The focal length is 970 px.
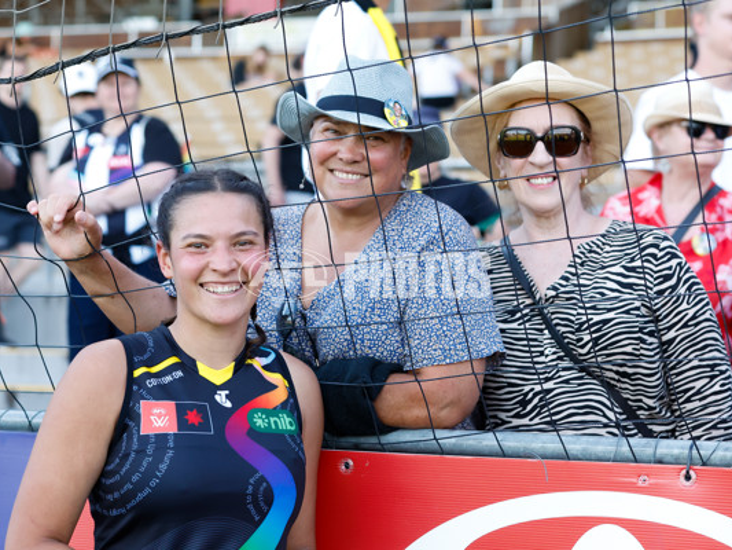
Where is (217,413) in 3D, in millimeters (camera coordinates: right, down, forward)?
(-308, 286, 2008)

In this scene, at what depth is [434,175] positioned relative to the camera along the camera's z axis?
4758 mm

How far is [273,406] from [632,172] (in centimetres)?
272

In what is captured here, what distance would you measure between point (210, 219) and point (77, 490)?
62 centimetres

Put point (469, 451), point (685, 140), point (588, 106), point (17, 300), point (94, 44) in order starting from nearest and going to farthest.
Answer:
point (469, 451)
point (588, 106)
point (685, 140)
point (17, 300)
point (94, 44)

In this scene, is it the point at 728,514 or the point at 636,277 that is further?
the point at 636,277

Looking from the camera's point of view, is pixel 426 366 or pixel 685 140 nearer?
pixel 426 366

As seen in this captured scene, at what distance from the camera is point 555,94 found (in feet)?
8.98

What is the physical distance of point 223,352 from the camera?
2098 millimetres

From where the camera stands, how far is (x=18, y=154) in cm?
493

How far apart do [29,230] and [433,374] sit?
386 cm

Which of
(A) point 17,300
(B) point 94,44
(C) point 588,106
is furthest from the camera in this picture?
(B) point 94,44

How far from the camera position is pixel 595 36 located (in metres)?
13.2

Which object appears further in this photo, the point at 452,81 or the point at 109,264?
the point at 452,81

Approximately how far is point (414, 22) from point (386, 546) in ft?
39.5

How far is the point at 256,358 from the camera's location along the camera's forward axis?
216 cm

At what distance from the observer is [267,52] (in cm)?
1227

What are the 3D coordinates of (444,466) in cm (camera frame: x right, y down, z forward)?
(18, 45, 227)

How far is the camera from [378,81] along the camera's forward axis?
2654 millimetres

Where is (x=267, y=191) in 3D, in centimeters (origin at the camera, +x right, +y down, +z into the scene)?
(-25, -21, 249)

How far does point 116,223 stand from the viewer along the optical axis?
4161 millimetres

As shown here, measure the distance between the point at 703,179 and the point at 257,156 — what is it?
4.21 meters

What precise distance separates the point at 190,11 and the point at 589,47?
6.67 meters
